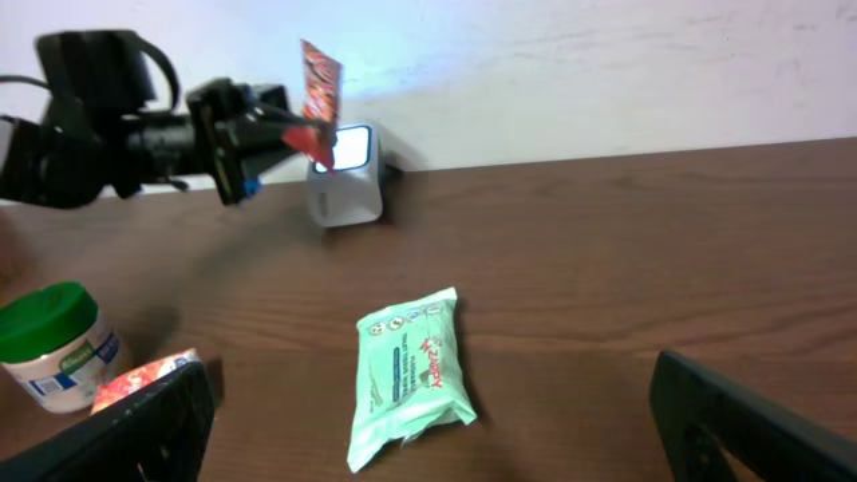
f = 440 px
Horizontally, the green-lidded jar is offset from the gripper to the left.
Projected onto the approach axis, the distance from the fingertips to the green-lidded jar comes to 177 mm.
